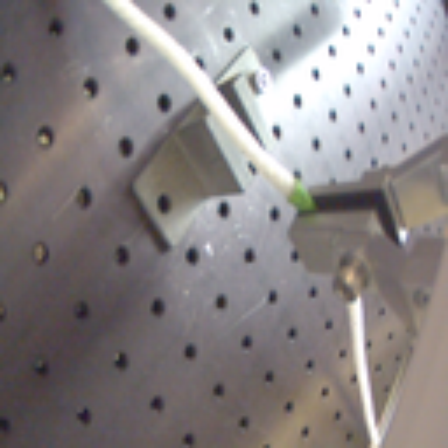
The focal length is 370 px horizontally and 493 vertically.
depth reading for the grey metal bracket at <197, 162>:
16.8 centimetres.
